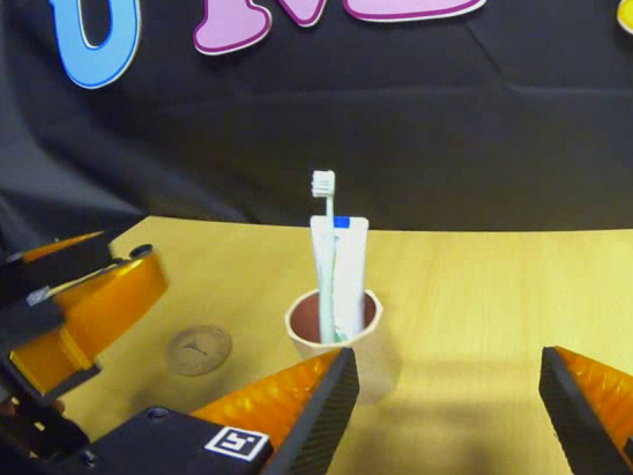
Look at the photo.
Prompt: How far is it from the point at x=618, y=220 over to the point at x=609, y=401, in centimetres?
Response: Roughly 46.3 centimetres.

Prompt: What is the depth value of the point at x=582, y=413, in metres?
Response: Roughly 0.077 metres.

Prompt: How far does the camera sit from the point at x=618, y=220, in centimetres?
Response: Roughly 39.0 centimetres.

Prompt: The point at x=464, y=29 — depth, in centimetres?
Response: Roughly 30.1 centimetres.

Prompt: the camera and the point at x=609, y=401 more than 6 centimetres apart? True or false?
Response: True.

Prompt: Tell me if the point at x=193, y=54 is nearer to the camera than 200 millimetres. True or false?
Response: False.

